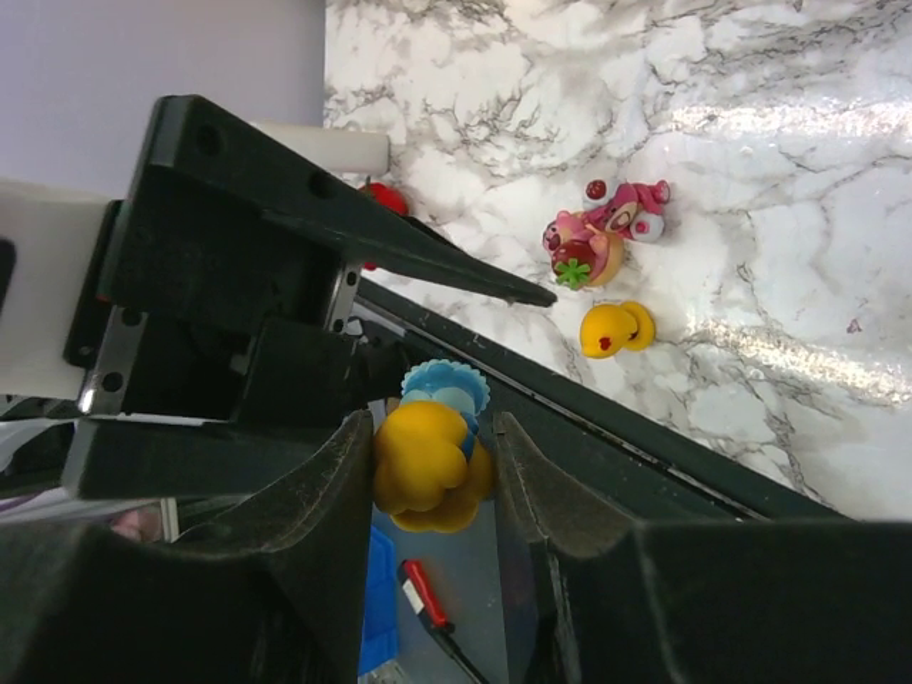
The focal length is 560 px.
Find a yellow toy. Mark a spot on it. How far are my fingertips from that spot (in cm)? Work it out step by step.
Where the fingertips would meet: pixel (436, 419), depth ≈ 14.9 cm
Yellow toy: pixel (613, 328), depth ≈ 38.4 cm
Ahead = object depth - fingertip depth = 38.4 - 14.9 = 23.5 cm
Right of the fingertips ≈ 11.2 cm
Down from the fingertips ≈ -3.1 cm
Total distance = √(ahead² + right² + down²) = √(23.5² + 11.2² + (-3.1)²) = 26.2 cm
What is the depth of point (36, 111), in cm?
61.8
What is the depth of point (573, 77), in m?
0.438
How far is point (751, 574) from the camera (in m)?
0.032
